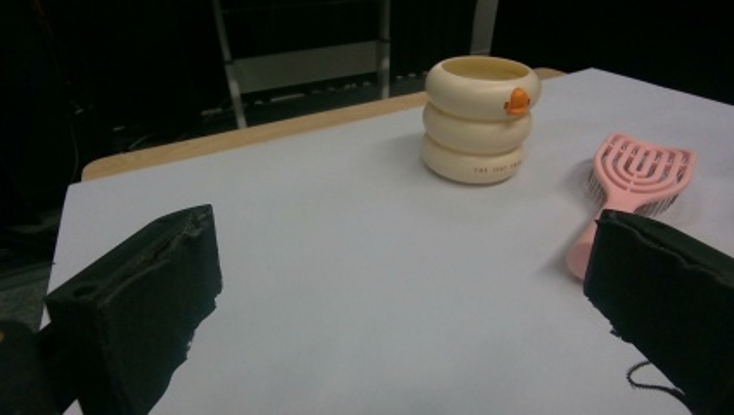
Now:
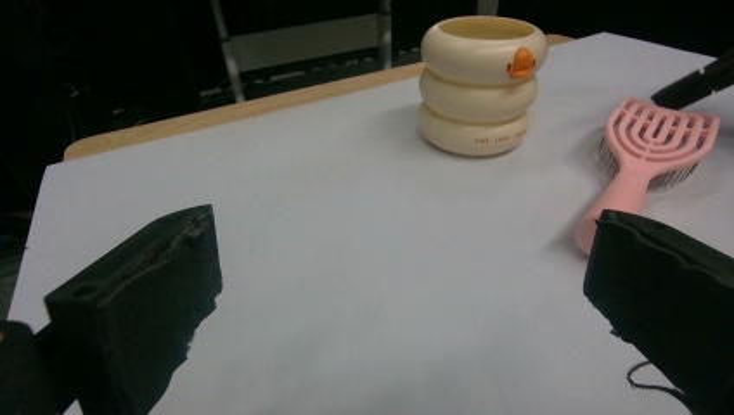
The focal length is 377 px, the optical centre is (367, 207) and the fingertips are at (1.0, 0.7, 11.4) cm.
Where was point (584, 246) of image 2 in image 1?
[576, 268]
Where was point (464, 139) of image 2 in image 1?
[464, 168]
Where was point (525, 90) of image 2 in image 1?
[520, 125]
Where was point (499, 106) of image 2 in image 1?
[496, 139]
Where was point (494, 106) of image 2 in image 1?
[492, 139]
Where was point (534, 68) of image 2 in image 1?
[528, 105]
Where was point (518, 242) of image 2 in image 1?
[515, 266]
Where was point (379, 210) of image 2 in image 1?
[386, 232]
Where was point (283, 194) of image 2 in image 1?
[294, 215]
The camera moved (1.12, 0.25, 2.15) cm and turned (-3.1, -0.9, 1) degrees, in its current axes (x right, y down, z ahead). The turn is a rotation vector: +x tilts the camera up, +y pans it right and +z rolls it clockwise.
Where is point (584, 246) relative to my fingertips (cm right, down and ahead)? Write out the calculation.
Same point in image 1: (576, 268)
Lens distortion: small
Corrected for the turn = (576, 268) rotated by (3.1, 0.9, -1) degrees = (583, 244)
Shift in y = 244 - 246 = -2 px, too small to triangulate
Depth by eye ~ 23.9 cm
Right of the camera = (x - centre x) * depth / focal length = (584 - 367) * 23.9 / 377 = 13.8 cm
Down from the camera = (y - centre y) * depth / focal length = (246 - 207) * 23.9 / 377 = 2.5 cm
From the fingertips = (right, down, depth) - fingertips = (13.8, 2.5, 23.9) - (1.0, 0.7, 11.4) = (12.8, 1.8, 12.5) cm
Is that point where the fingertips would close? no
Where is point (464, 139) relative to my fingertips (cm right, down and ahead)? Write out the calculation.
Same point in image 1: (464, 168)
Lens distortion: small
Corrected for the turn = (464, 168) rotated by (3.1, 0.9, -1) degrees = (470, 145)
Shift in x = 470 - 464 = 6 px, too small to triangulate
Depth by eye ~ 32.3 cm
Right of the camera = (x - centre x) * depth / focal length = (464 - 367) * 32.3 / 377 = 8.3 cm
Down from the camera = (y - centre y) * depth / focal length = (139 - 207) * 32.3 / 377 = -5.8 cm
From the fingertips = (right, down, depth) - fingertips = (8.3, -5.8, 32.3) - (1.0, 0.7, 11.4) = (7.3, -6.5, 20.9) cm
Is that point where the fingertips would close? no
